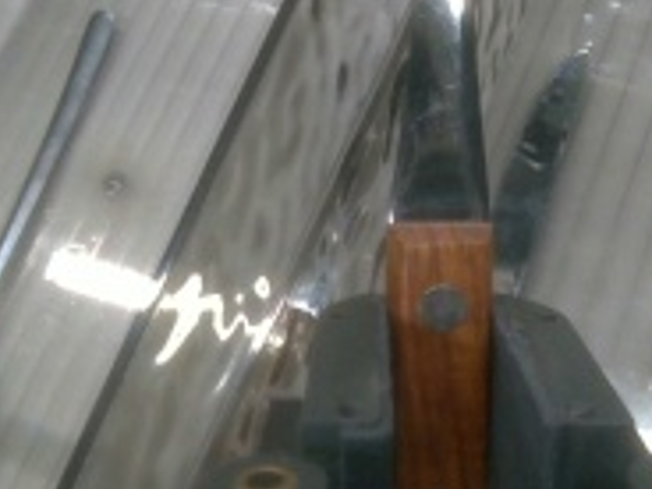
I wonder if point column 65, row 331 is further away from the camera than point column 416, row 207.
yes
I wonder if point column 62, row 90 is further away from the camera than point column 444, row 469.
yes
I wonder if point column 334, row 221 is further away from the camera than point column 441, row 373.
yes
